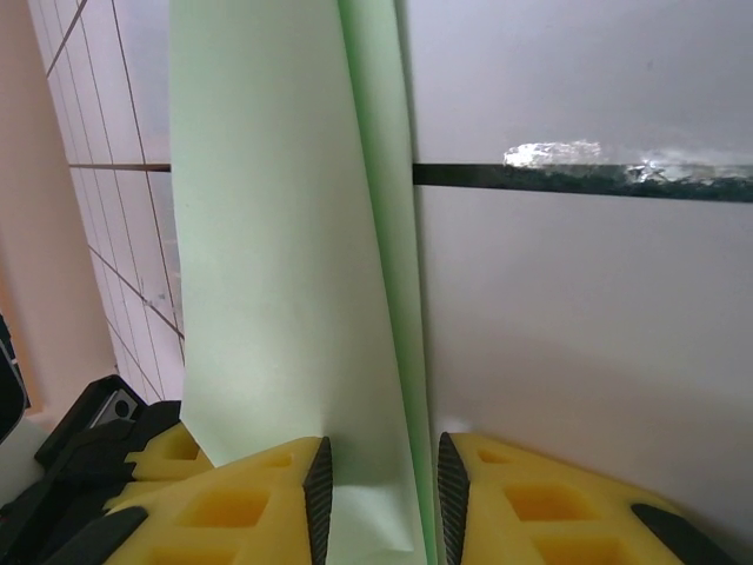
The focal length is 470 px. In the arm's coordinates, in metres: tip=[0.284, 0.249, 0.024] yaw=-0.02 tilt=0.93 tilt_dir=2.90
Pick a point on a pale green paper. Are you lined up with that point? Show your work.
Pale green paper: pixel (291, 347)
Where the gripper would land if lowered vertically: (438, 432)
Offset right in the image ≈ -0.026 m
Offset up in the image ≈ 0.017 m
Image right, in the arm's axes = (cos(yaw), sin(yaw)) = (cos(-0.02), sin(-0.02)) = (1.000, -0.020)
Image up, in the arm's axes = (-sin(yaw), cos(yaw)) = (0.020, 1.000)
Move = offset right * image right + offset up * image up = -0.026 * (1.000, -0.020) + 0.017 * (0.020, 1.000) = (-0.026, 0.018) m
New position = tip + move = (0.284, 0.249) + (-0.026, 0.018) = (0.258, 0.267) m
Length of the move = sqrt((-0.026)^2 + 0.018^2) = 0.032 m
Lined up (within 0.02 m)? 0.032 >= 0.02, so no
